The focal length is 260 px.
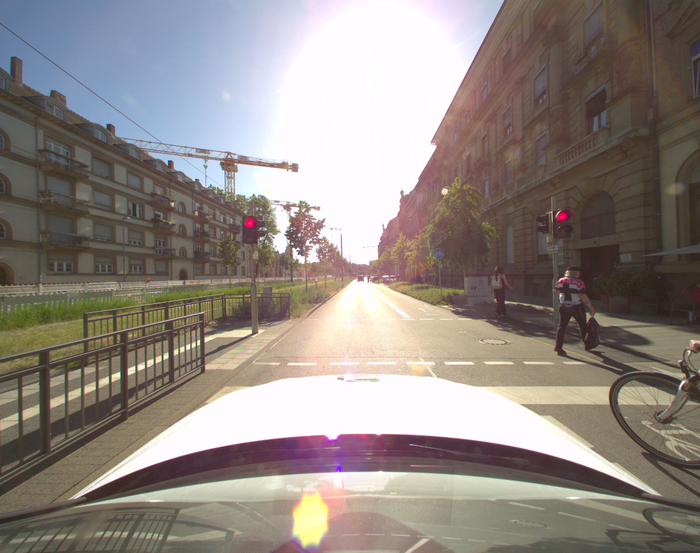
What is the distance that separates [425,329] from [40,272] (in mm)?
29731

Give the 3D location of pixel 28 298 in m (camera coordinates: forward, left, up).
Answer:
(11.09, 13.83, -1.00)

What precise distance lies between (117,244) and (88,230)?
2881mm

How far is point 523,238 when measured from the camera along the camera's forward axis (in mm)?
16559

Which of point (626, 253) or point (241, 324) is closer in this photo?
point (241, 324)

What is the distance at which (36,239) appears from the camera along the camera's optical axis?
67.1 feet

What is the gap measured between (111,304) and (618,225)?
2347 centimetres

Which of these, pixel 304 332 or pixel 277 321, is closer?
pixel 304 332

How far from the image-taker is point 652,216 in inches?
367

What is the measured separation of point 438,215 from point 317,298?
29.2ft

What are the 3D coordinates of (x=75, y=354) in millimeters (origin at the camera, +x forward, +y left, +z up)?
(5261, 5608, -1579)

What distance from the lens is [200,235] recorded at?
41780 millimetres

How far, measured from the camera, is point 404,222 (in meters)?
61.2

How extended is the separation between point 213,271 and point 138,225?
53.7 feet

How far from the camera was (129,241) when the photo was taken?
28855 millimetres

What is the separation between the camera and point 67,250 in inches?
887

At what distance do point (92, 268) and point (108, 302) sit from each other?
1679 cm

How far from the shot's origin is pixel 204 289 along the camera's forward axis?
2386 centimetres

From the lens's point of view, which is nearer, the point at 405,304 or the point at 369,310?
the point at 369,310

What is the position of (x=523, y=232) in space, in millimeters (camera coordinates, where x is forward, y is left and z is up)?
(16541, -10638, 2679)

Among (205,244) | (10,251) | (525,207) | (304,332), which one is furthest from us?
(205,244)

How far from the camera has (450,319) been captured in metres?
9.22

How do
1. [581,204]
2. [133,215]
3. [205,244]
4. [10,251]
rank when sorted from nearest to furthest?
[581,204]
[10,251]
[133,215]
[205,244]
